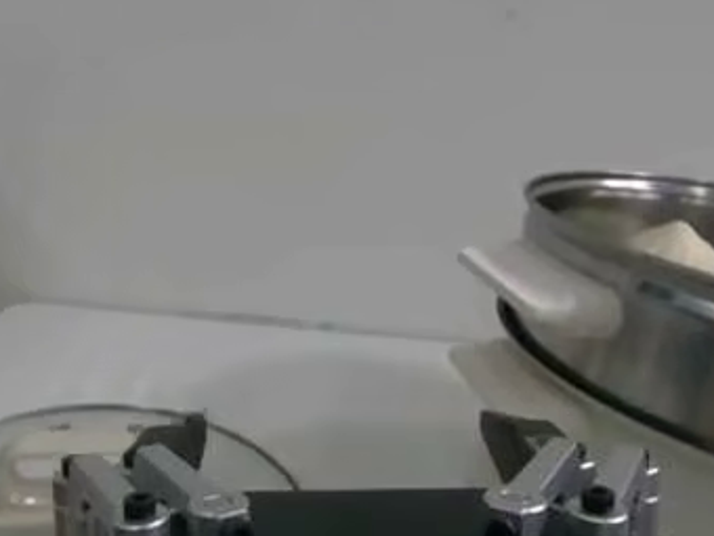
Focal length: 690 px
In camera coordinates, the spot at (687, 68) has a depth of 65.5 cm.
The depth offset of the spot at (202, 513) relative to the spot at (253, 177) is -51.6 cm.
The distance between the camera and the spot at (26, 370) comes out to 55.7 cm.
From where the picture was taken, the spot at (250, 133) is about 65.0 cm away.
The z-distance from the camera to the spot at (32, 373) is 55.5 cm.
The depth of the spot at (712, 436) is 29.2 cm.
